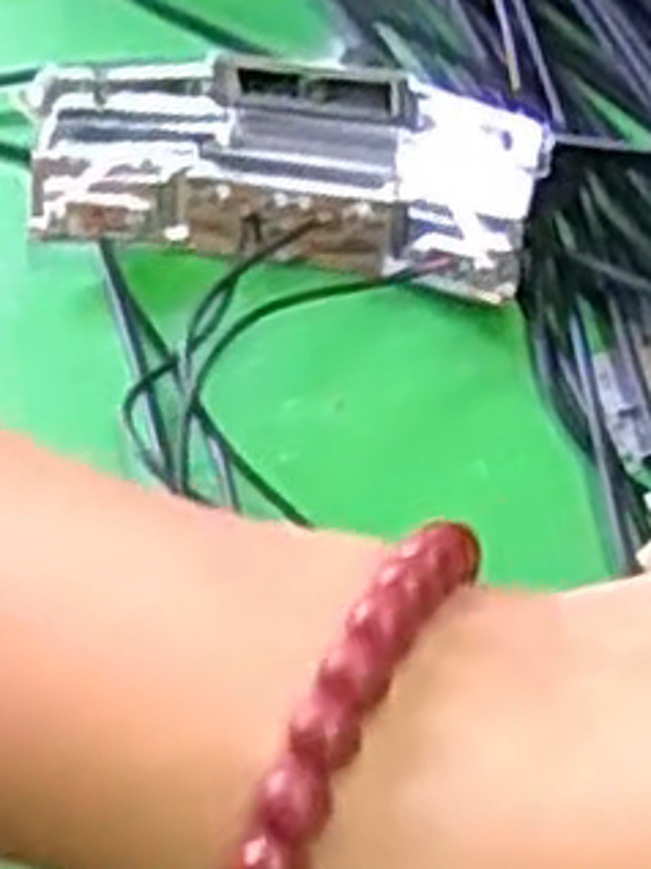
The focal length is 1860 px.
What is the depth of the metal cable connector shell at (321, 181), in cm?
35.5
